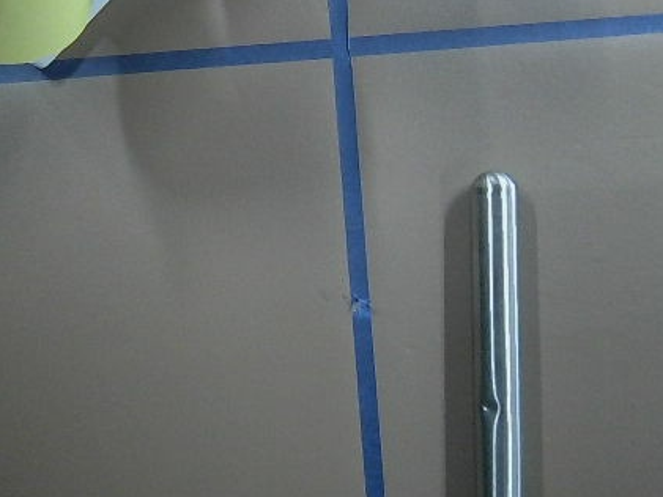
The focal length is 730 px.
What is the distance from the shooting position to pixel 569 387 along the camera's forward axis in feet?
1.268

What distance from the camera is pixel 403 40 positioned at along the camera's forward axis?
378 mm

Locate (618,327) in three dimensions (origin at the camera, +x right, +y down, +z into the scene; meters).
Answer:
(0.151, 0.042, 0.386)

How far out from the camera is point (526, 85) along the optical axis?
0.380 m

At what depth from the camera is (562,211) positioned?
1.255 ft

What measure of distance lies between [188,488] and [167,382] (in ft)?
0.188

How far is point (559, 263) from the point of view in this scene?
384 mm

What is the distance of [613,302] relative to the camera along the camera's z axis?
0.385 meters

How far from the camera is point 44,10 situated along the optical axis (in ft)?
0.890

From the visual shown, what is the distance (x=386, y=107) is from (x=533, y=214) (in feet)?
0.310

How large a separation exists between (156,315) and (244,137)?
103 millimetres

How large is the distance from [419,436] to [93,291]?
7.35 inches

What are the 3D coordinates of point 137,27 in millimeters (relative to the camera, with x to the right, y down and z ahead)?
(-99, -113, 374)

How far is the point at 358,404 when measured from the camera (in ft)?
1.263

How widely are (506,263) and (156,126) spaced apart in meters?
0.192

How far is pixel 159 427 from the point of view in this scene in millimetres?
384

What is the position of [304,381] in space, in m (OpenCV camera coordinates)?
(-0.014, 0.070, 0.384)

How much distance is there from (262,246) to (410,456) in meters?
0.136
